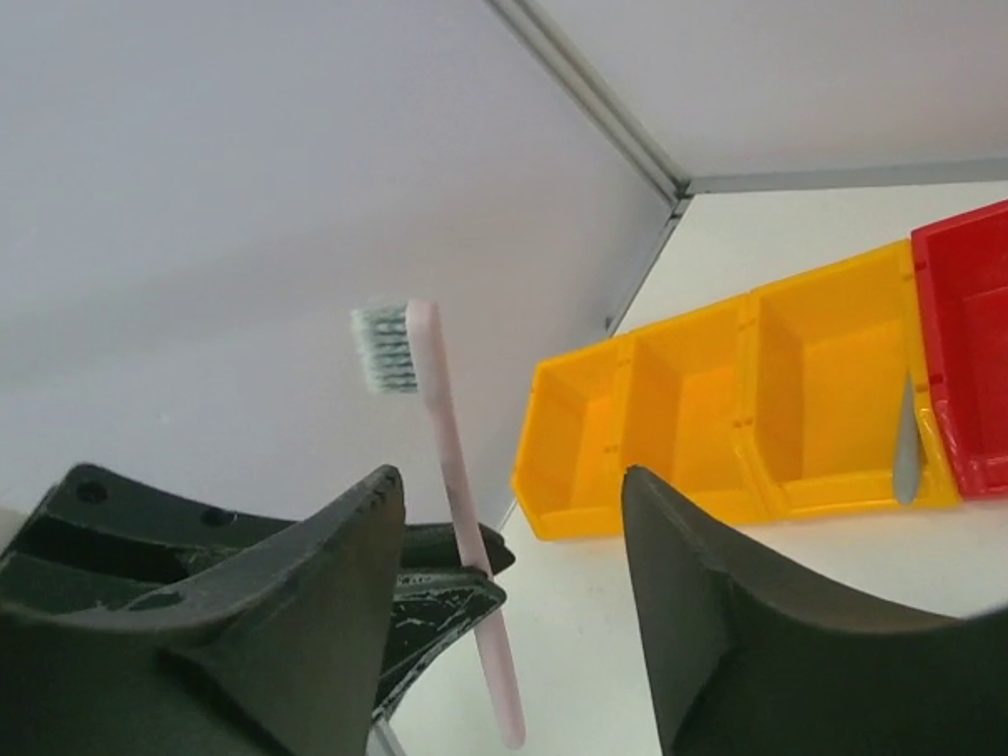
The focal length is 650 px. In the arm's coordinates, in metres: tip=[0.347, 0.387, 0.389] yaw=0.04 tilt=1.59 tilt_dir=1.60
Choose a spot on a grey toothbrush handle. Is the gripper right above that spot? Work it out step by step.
Grey toothbrush handle: pixel (908, 443)
Where the gripper would land: (513, 481)
Offset right in the image ~ 0.042 m
Offset up in the image ~ 0.165 m
Image right, in the arm's axes = (cos(yaw), sin(yaw)) = (cos(0.04), sin(0.04)) = (0.999, 0.040)
Image up, in the arm's axes = (-sin(yaw), cos(yaw)) = (-0.040, 0.999)
Move = offset right * image right + offset up * image up = 0.042 * (0.999, 0.040) + 0.165 * (-0.040, 0.999) = (0.035, 0.167) m
Target = tip + move = (0.347, 0.387) + (0.035, 0.167) = (0.382, 0.554) m
Distance to move = sqrt(0.035**2 + 0.167**2) = 0.171 m
Lined up (within 0.02 m)? 0.171 >= 0.02, so no
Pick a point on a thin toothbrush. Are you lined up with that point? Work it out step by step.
Thin toothbrush: pixel (401, 337)
Where the gripper would land: (513, 481)
Offset right in the image ~ 0.009 m, after correcting for the viewing angle (in raw pixels, the point is left of the landing spot)
Offset up in the image ~ 0.009 m
Image right, in the arm's axes = (cos(yaw), sin(yaw)) = (cos(0.04), sin(0.04)) = (0.999, 0.040)
Image up, in the arm's axes = (-sin(yaw), cos(yaw)) = (-0.040, 0.999)
Move = offset right * image right + offset up * image up = 0.009 * (0.999, 0.040) + 0.009 * (-0.040, 0.999) = (0.009, 0.009) m
Target = tip + move = (0.347, 0.387) + (0.009, 0.009) = (0.356, 0.396) m
Distance to move = sqrt(0.009**2 + 0.009**2) = 0.013 m
Lined up (within 0.02 m)? 0.013 < 0.02, so yes
